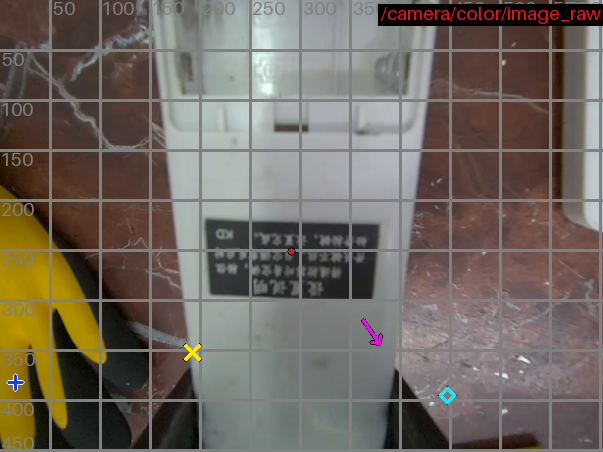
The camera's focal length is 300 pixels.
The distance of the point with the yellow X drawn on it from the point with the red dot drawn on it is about 3.6 centimeters.
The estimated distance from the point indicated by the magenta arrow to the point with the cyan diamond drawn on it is 10.0 centimeters.
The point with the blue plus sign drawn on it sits 15.2 centimeters from the camera.
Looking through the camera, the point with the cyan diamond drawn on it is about 14.5 centimeters away.
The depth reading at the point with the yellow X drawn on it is 7.6 centimeters.
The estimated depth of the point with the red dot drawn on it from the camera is 6.5 centimeters.
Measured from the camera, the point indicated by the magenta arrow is 7.3 centimeters away.
